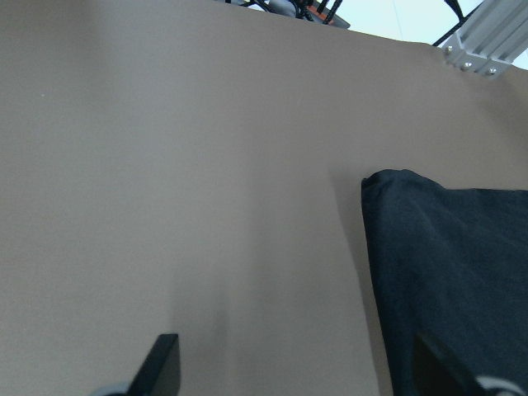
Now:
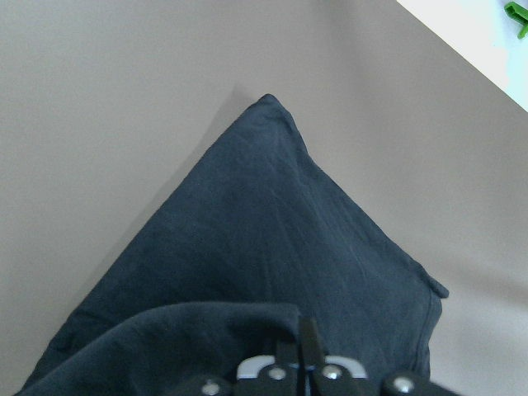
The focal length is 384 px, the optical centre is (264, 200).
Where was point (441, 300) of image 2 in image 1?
out of view
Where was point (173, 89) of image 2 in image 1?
out of view
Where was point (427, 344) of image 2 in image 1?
out of view
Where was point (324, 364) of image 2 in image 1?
on the gripper
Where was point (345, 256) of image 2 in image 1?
out of view
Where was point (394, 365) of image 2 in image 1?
out of view
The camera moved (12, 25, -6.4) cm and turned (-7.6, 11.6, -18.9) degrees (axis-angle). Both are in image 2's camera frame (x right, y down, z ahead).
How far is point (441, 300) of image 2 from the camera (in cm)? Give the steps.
Match in image 1: out of view, so can't triangulate
Depth: about 46.0 cm
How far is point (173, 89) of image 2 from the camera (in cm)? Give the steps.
Match in image 1: out of view, so can't triangulate
Depth: about 32.9 cm
